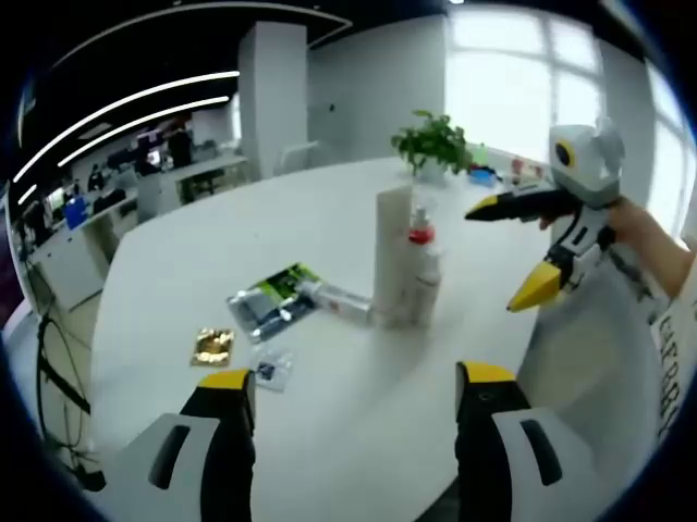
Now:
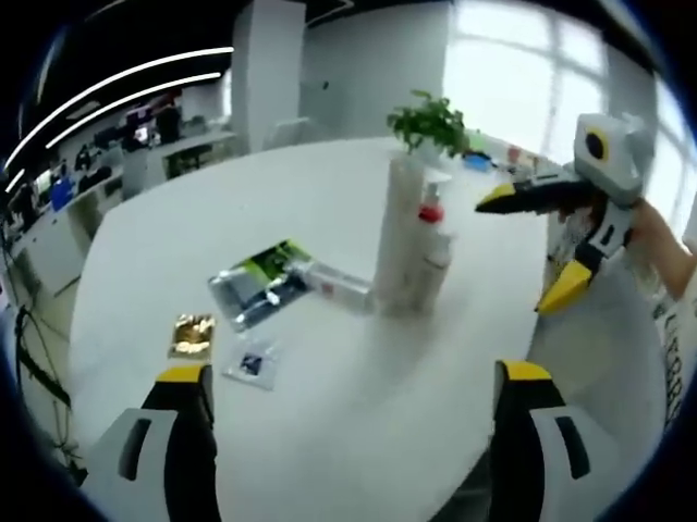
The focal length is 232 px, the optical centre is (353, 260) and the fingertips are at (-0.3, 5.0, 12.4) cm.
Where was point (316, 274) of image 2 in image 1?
[323, 293]
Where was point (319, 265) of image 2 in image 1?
[326, 286]
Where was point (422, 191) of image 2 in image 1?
[410, 217]
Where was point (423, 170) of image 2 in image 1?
[410, 198]
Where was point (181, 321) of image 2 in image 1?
[202, 334]
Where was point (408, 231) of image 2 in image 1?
[400, 253]
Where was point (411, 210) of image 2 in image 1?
[402, 234]
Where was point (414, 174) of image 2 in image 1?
[401, 203]
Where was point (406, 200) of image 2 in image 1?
[396, 226]
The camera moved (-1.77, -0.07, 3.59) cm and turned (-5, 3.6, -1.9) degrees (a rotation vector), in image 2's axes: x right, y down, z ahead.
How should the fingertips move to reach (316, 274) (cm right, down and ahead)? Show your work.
Same point in image 1: (323, 293)
Lens distortion: small
Corrected for the turn = (323, 293) rotated by (5, -3.6, 1.9) degrees = (308, 272)
Shift in x = 308 - 316 = -8 px, too small to triangulate
Depth: about 29.4 cm
Right of the camera = (x - centre x) * depth / focal length = (316 - 353) * 29.4 / 232 = -4.7 cm
Down from the camera = (y - centre y) * depth / focal length = (274 - 260) * 29.4 / 232 = 1.8 cm
From the fingertips = (right, down, depth) - fingertips = (-4.7, 1.8, 29.4) - (-0.3, 5.0, 12.4) = (-4.4, -3.2, 17.0) cm
If I closed now, would that point be between the fingertips? no
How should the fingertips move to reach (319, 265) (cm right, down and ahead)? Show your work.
Same point in image 1: (326, 286)
Lens distortion: small
Corrected for the turn = (326, 286) rotated by (5, -3.6, 1.9) degrees = (311, 265)
Shift in x = 311 - 319 = -8 px, too small to triangulate
Depth: about 30.5 cm
Right of the camera = (x - centre x) * depth / focal length = (319 - 353) * 30.5 / 232 = -4.5 cm
Down from the camera = (y - centre y) * depth / focal length = (265 - 260) * 30.5 / 232 = 0.7 cm
From the fingertips = (right, down, depth) - fingertips = (-4.5, 0.7, 30.5) - (-0.3, 5.0, 12.4) = (-4.2, -4.3, 18.1) cm
If I closed now, would that point be between the fingertips? no
